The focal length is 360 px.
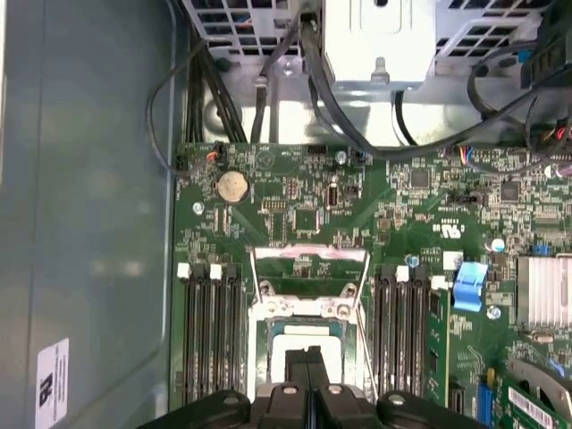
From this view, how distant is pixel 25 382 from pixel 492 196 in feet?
0.845

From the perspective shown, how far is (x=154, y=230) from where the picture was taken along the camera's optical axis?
0.213 m

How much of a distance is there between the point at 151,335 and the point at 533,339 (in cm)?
23.9

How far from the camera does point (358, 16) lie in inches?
6.09

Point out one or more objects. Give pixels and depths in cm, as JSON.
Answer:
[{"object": "cpu cover", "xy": [308, 254], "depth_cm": 23.3}, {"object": "round coin battery", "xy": [232, 185], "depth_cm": 23.2}]

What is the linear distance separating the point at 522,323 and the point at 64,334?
0.830 feet

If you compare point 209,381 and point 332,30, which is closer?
point 332,30

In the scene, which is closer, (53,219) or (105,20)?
(53,219)

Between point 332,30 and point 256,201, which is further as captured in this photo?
point 256,201

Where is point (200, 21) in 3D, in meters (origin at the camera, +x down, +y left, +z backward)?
(-0.114, 0.049, -0.205)

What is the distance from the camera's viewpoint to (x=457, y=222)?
23.0 centimetres

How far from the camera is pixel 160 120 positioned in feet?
0.711

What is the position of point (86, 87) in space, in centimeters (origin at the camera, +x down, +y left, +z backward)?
(-5.1, 7.8, -13.8)

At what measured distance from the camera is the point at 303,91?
0.825 feet

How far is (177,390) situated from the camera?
234mm

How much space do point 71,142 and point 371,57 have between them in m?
0.126

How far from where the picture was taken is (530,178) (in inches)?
9.00

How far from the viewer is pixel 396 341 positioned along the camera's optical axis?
226 millimetres
